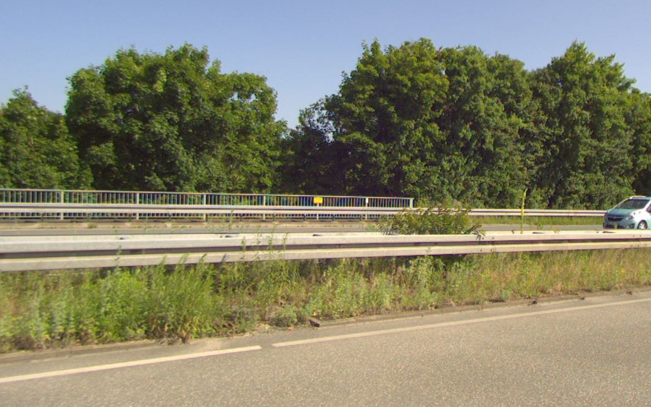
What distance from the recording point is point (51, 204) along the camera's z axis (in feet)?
61.6

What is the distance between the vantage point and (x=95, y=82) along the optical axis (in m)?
22.5

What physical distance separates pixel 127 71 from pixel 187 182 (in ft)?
16.2

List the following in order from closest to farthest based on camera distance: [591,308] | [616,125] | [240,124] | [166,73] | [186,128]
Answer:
[591,308]
[166,73]
[186,128]
[240,124]
[616,125]

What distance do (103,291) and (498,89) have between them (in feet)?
98.6

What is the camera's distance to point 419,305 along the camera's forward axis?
728 cm

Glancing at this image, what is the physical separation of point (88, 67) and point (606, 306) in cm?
2173

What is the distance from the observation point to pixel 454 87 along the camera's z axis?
29512 mm

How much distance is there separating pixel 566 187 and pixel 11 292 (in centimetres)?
3247

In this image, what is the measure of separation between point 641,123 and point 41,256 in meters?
38.2

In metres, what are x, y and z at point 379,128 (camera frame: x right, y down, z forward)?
(3.02, -3.96, 29.79)

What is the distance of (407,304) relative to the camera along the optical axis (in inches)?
286

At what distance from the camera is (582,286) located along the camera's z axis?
28.5 ft

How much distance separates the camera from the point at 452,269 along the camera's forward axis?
9321 millimetres

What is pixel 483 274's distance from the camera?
8496 mm

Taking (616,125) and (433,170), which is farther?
(616,125)

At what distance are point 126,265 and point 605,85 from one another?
3520cm

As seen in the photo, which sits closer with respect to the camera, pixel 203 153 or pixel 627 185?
pixel 203 153

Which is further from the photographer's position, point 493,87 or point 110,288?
point 493,87

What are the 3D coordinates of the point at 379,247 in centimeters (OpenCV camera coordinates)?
(81, 63, 809)

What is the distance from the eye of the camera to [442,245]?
8.55 metres

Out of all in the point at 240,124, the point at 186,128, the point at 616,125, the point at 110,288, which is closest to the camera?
the point at 110,288

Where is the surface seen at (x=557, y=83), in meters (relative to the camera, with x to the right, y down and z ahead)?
(15.07, -7.47, 34.16)
